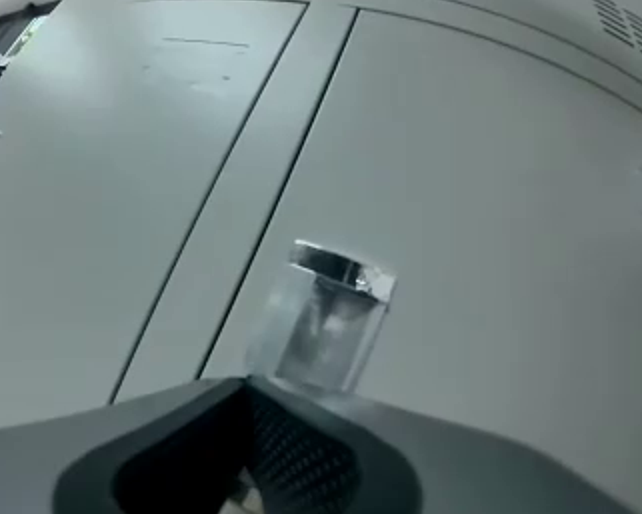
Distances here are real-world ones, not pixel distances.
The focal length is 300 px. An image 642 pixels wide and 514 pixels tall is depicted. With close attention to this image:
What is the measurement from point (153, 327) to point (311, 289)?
0.068 metres

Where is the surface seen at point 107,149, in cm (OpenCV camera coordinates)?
(-11.6, -5.9, 13.1)

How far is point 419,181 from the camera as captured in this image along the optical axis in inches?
4.92

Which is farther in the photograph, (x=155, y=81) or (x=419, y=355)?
(x=155, y=81)

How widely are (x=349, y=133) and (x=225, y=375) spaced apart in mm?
114

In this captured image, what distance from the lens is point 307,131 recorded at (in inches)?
5.16

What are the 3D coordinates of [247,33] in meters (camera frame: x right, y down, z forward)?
(-0.038, -0.132, 0.146)

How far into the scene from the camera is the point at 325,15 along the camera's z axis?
0.148 m

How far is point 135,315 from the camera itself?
0.372 ft

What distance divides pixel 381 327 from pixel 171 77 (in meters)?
0.170

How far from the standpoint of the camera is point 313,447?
71mm

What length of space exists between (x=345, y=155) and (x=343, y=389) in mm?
94

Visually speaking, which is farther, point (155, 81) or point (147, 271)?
point (155, 81)

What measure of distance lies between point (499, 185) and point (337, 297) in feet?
0.276

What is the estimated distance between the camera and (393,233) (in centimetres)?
12.0

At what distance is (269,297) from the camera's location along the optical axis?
0.379 ft

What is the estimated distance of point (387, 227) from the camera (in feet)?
0.397

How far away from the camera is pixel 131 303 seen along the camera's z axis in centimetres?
11.4

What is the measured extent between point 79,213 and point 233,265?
93 millimetres

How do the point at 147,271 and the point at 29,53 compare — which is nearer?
the point at 147,271

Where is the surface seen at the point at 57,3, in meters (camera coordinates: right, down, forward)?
(-1.924, -1.987, 1.267)
